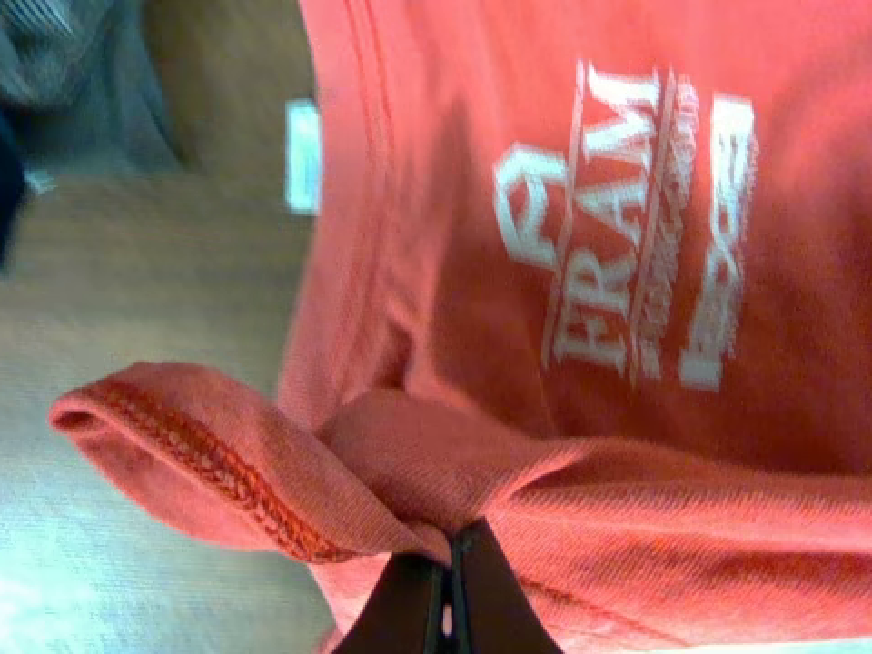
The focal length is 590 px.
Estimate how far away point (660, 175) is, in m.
0.203
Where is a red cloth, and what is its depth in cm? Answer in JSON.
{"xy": [663, 333], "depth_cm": 20.6}
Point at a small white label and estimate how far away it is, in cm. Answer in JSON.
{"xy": [304, 138], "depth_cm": 19.9}
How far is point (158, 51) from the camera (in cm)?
19.5
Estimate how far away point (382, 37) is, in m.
0.194
